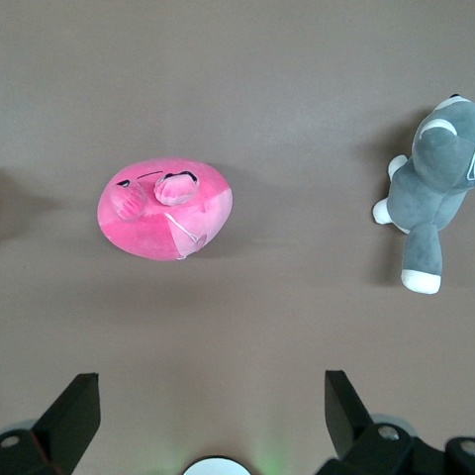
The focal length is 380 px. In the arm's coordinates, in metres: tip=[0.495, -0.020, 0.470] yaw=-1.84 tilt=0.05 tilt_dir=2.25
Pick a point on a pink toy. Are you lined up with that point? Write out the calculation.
Pink toy: at (163, 207)
Spot straight below the gripper: (237, 229)
Error right in the image ≈ -0.086 m
Error up in the image ≈ 0.050 m
Image right, in the arm's axes = (cos(yaw), sin(yaw)) = (cos(-1.84), sin(-1.84)) = (-0.266, -0.964)
Image up, in the arm's axes = (-sin(yaw), cos(yaw)) = (0.964, -0.266)
Move = error right × image right + error up × image up = -0.086 × (-0.266, -0.964) + 0.050 × (0.964, -0.266) = (0.071, 0.070) m
Target = tip + move = (0.495, -0.020) + (0.071, 0.070) = (0.566, 0.050) m
Length of the move = √(0.071² + 0.070²) = 0.100 m
Lined up (within 0.02 m)? 0.100 ≥ 0.02, so no
